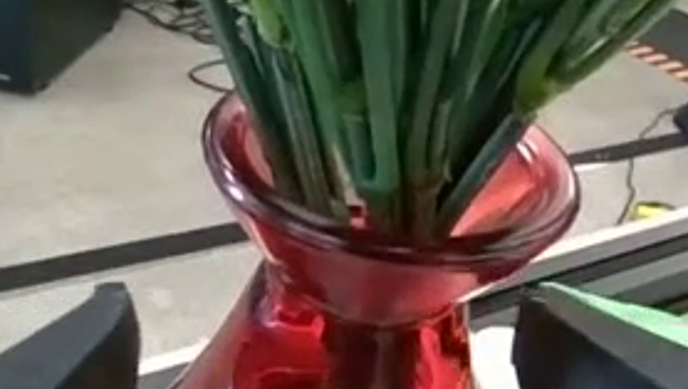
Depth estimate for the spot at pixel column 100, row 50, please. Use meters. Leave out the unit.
2.363

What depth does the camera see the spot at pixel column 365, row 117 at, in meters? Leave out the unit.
0.078

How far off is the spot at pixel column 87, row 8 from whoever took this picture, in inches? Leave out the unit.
90.6

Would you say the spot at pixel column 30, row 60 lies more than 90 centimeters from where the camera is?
yes

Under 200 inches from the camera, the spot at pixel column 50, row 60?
yes

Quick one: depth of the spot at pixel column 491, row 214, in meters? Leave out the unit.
0.091

